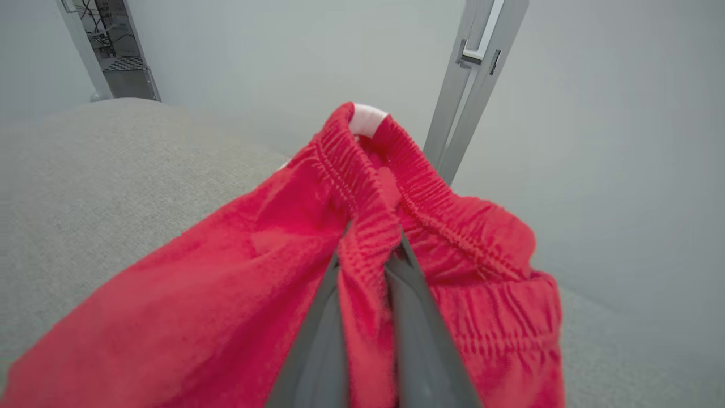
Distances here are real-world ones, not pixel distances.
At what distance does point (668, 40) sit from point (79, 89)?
115.0cm

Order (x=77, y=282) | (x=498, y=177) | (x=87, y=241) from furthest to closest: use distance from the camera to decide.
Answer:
(x=498, y=177), (x=87, y=241), (x=77, y=282)

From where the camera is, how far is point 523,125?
435 mm

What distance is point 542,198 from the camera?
478 millimetres

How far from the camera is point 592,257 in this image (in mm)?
487

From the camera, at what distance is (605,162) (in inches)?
15.92

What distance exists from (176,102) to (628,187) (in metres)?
1.12

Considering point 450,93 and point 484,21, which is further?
point 450,93

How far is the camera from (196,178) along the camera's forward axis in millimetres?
320

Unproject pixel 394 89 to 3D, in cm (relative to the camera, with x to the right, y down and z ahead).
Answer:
(5.9, -20.7, 50.9)

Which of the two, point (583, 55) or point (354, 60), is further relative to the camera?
point (354, 60)

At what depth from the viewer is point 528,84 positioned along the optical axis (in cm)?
40.4

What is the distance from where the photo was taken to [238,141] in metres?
0.40

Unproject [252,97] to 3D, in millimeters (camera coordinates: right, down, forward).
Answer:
(-271, -264, 695)

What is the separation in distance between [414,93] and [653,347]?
0.45 metres

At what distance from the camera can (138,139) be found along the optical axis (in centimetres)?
36.7

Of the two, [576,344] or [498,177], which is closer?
[576,344]

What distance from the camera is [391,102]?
1.725ft

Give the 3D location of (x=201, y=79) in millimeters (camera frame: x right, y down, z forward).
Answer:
(-435, -339, 751)

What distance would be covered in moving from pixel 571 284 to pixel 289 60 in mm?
721

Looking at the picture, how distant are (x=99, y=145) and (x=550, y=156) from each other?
638 mm

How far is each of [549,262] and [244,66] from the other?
30.66 inches

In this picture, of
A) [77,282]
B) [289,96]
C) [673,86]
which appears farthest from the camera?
[289,96]
